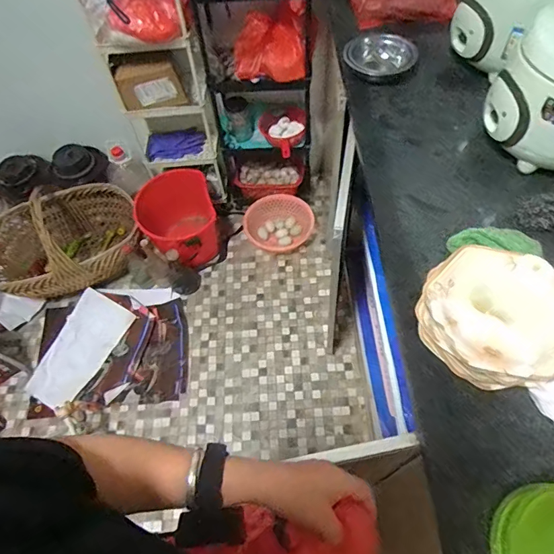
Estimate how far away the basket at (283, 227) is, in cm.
171.1
